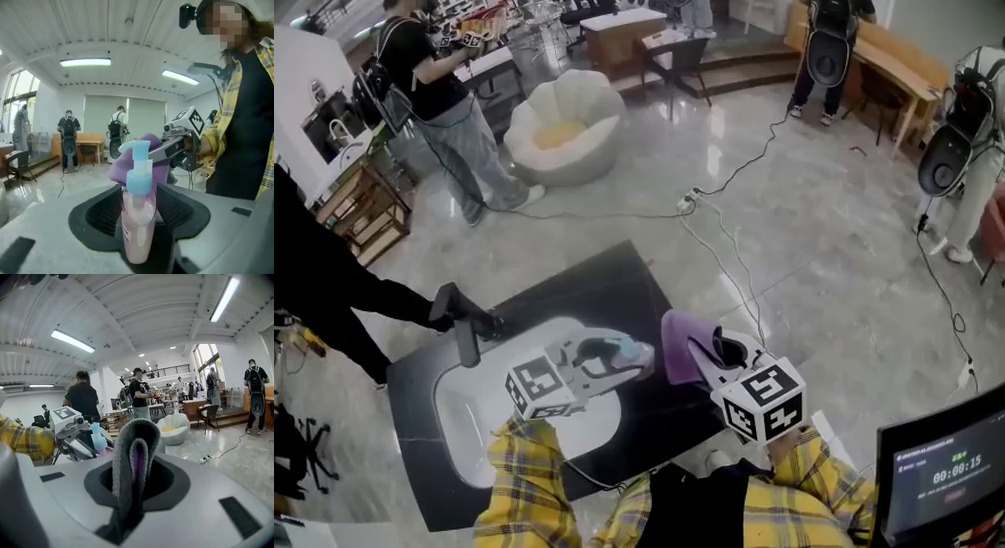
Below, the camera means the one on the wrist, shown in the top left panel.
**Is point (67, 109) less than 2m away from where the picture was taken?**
no

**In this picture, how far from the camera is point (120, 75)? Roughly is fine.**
2.67m

